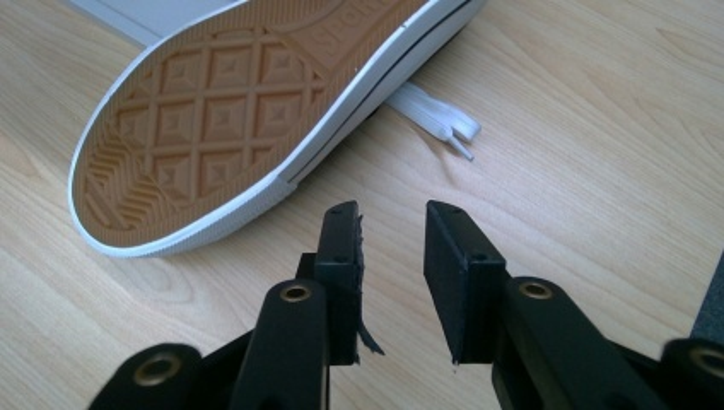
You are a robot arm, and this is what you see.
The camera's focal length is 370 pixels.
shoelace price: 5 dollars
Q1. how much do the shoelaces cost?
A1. 5 dollars

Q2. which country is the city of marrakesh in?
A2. morocco

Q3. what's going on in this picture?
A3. a black gripper is reaching toward a shoe lying with its brown sole showing and a white lace sticking out beside it.

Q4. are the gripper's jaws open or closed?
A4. the jaws are open, with a gap between them.

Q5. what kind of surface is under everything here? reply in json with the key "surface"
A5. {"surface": "light wood-grain"}

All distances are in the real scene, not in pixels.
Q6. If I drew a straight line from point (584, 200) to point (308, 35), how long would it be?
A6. 6.5 inches

